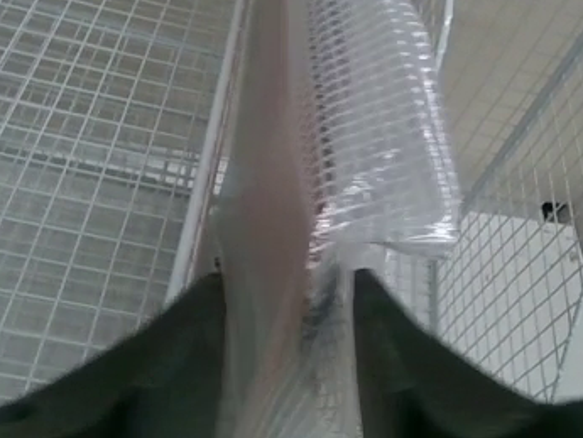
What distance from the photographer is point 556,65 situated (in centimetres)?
37.3

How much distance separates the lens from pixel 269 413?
13.7cm

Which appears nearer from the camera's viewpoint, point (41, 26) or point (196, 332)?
point (196, 332)

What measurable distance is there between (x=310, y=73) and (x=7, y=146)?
39.0 cm

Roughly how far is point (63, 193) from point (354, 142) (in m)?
0.37

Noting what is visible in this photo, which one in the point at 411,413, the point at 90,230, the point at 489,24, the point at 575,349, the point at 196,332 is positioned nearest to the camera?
the point at 411,413

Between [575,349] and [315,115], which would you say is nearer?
[315,115]

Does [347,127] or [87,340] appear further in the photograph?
[87,340]

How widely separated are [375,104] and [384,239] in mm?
25

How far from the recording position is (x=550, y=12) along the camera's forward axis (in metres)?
0.36

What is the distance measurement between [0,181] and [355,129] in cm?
38.1

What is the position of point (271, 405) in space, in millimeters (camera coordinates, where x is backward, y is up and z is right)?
(-135, -37, -4)

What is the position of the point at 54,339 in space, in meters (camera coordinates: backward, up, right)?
(-0.396, -0.070, -0.138)

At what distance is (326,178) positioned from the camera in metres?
0.12

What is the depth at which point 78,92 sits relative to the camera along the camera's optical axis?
437mm

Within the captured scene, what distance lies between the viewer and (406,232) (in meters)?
0.12

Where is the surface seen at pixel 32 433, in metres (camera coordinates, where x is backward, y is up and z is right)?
(-0.063, -0.020, -0.024)

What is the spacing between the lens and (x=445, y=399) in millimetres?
77

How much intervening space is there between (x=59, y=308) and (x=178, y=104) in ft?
0.48

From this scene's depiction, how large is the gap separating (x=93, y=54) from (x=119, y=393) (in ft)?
1.19

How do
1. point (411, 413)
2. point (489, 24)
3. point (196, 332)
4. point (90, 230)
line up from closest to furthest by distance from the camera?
point (411, 413) → point (196, 332) → point (489, 24) → point (90, 230)

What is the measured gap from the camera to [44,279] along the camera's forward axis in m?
0.42

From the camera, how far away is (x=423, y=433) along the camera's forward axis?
63 millimetres
